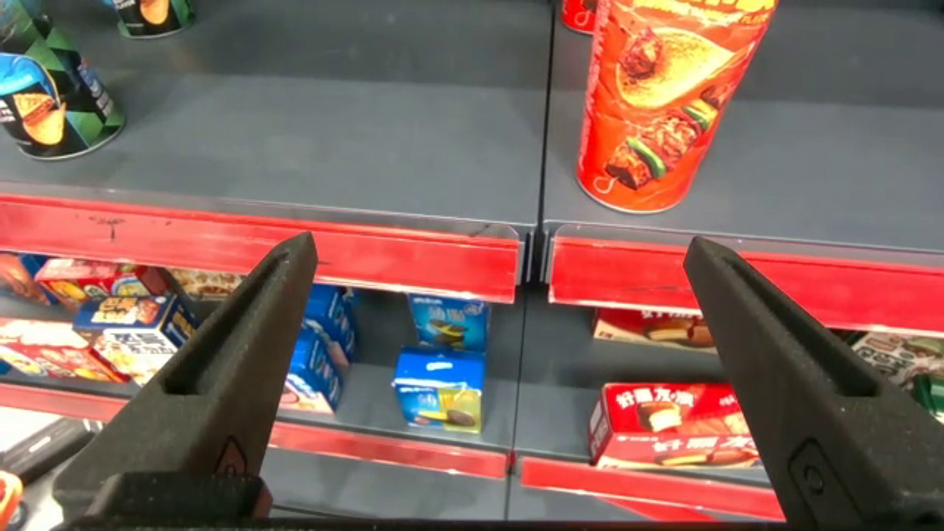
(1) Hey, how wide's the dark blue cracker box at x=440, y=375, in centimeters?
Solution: 9.0 cm
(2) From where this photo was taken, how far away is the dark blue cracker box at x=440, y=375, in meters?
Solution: 0.497 m
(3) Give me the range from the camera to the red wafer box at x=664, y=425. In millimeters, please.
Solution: 486 mm
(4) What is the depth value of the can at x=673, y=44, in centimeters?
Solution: 19.7 cm
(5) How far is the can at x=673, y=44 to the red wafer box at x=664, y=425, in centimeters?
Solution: 40.1 cm
